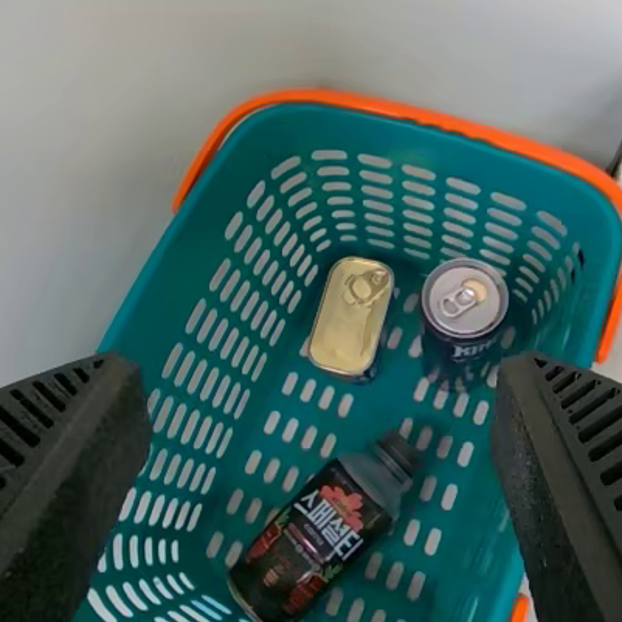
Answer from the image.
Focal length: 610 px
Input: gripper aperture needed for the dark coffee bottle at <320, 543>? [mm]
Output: about 60mm
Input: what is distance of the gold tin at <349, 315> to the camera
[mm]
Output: about 500mm
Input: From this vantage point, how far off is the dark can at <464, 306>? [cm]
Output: about 38.4cm
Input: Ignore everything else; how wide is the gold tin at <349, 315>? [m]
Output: about 0.056m
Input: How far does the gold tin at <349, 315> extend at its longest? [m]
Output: about 0.100m
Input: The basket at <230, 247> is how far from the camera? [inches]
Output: about 16.8in
